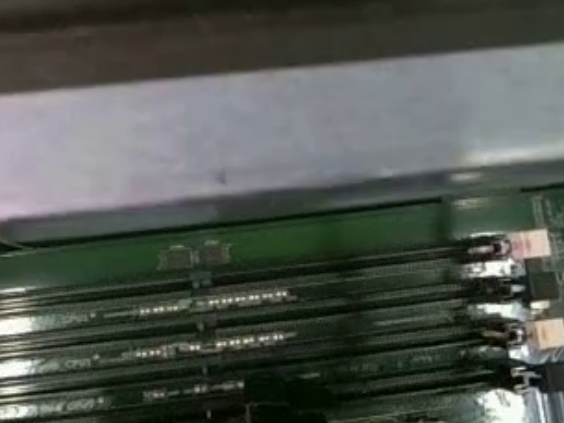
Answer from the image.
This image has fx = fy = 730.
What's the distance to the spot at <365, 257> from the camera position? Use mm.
It's roughly 190 mm from the lens.
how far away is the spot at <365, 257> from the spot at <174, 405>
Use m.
It comes to 0.060 m.
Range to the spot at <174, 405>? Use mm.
That's 184 mm.
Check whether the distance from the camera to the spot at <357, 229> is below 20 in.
yes
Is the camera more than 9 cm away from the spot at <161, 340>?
yes
